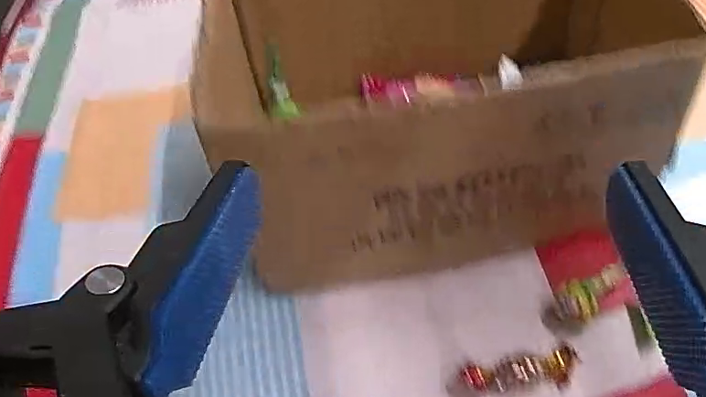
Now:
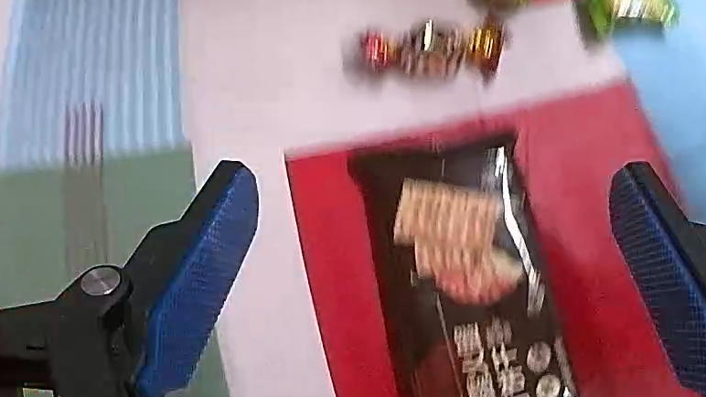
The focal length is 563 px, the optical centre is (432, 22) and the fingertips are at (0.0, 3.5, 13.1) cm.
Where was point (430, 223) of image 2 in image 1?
out of view
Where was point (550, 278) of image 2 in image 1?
out of view
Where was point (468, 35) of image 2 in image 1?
[546, 357]
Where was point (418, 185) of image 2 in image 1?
out of view
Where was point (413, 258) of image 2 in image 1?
out of view
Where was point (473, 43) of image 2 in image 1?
[550, 362]
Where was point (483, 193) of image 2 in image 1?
out of view
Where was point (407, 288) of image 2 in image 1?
out of view
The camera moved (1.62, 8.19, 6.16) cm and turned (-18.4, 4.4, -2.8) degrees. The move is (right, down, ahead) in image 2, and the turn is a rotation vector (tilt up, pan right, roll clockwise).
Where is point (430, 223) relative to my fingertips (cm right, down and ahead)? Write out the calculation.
Same point in image 1: out of view, so can't triangulate
Depth ≈ 18.5 cm
Right of the camera ≈ -0.1 cm
Down from the camera ≈ 6.9 cm
Offset = (right, down, depth) - fingertips = (-0.1, 6.9, 18.5) - (0.0, 3.5, 13.1) = (-0.1, 3.4, 5.4) cm
If I closed now, would that point be between the fingertips? no
